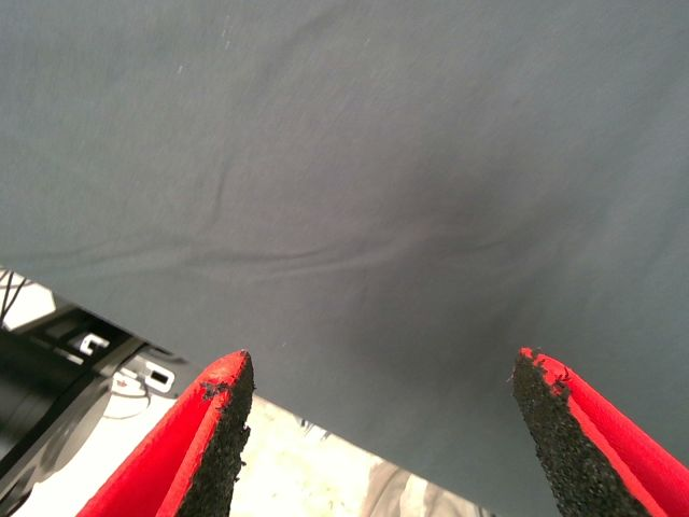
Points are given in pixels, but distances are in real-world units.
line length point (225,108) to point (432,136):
0.086 meters.
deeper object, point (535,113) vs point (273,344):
Point (273,344).
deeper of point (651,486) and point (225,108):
Point (225,108).
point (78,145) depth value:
0.181 meters.
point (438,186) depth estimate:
0.178 meters.
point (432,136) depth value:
0.170 meters.
